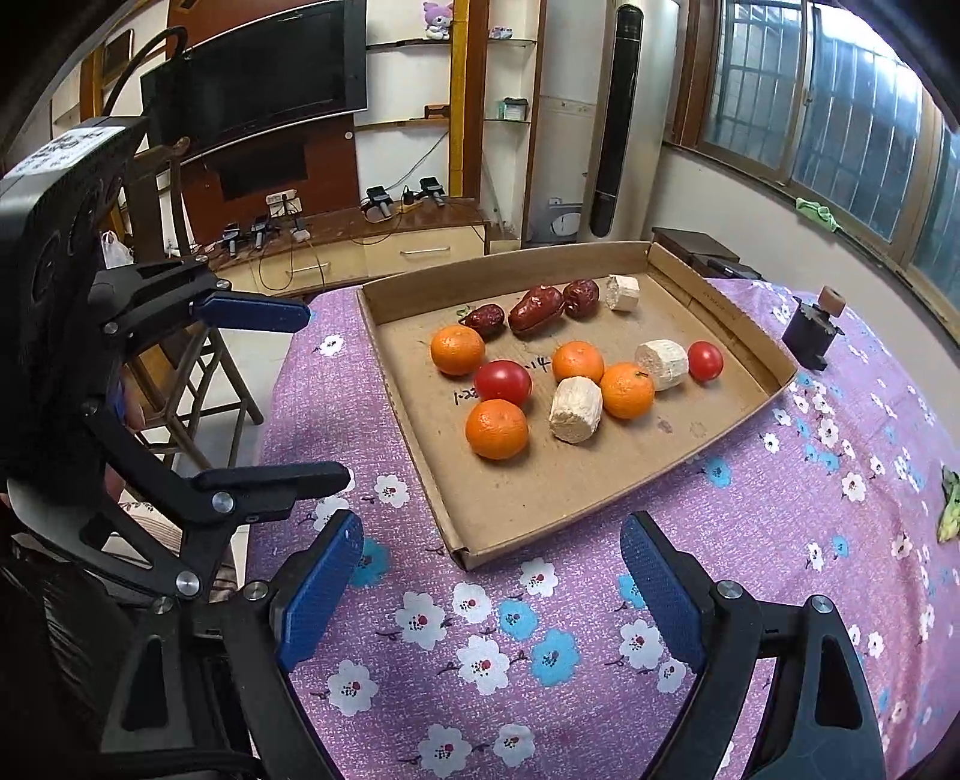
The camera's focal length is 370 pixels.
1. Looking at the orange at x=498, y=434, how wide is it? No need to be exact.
3 cm
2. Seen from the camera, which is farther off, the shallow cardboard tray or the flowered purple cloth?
the shallow cardboard tray
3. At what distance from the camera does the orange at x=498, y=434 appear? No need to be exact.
19 cm
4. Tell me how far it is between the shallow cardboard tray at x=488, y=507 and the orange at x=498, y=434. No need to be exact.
4 cm
